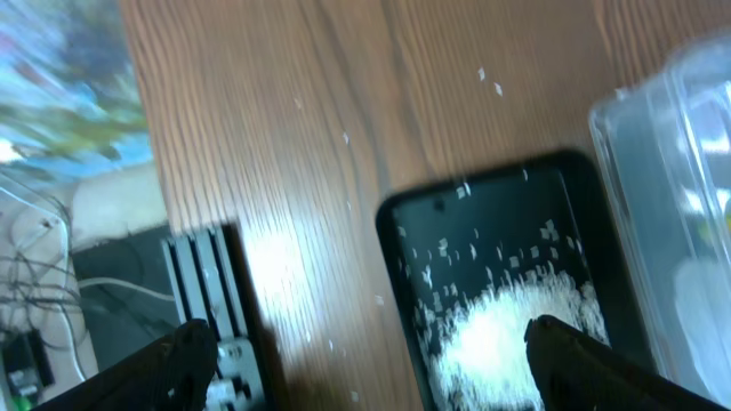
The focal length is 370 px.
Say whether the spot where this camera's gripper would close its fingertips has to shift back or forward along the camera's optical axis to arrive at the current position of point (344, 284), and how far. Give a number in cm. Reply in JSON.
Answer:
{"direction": "forward", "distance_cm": 24.8}

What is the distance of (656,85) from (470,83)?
141 mm

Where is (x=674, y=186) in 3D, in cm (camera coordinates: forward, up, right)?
(26.8, 1.5, 22.3)

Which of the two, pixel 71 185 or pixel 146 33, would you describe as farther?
pixel 71 185

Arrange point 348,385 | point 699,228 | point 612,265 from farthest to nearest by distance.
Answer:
point 348,385, point 612,265, point 699,228

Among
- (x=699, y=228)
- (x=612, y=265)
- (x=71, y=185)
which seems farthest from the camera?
(x=71, y=185)

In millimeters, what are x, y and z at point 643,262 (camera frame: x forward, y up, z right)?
(323, -49, 242)

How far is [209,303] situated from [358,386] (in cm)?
15.6

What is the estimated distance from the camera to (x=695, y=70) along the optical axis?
9.59 inches

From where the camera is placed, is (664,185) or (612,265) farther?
(612,265)

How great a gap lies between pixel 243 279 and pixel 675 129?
0.358 metres

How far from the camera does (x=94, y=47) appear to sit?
58.0 centimetres

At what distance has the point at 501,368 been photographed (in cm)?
33.3

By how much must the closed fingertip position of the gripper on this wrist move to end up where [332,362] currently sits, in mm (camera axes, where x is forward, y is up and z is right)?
(249, -112, -32)

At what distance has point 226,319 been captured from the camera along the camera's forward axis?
1.085 feet

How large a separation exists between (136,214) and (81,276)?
24.7 cm

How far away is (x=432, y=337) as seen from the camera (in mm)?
337

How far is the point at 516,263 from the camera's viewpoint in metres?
0.335

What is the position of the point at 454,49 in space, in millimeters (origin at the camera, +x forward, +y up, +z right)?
(345, 146, 80)

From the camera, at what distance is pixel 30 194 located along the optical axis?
1.103m

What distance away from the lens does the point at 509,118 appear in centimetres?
34.0

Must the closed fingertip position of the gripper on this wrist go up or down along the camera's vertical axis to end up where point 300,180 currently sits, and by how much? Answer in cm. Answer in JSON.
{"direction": "up", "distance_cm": 5.8}

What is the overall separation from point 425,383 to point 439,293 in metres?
0.082

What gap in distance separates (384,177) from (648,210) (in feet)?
0.732

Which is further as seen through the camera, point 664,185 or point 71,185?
point 71,185

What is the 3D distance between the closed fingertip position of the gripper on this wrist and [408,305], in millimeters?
253

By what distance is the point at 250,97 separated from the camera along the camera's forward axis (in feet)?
1.159
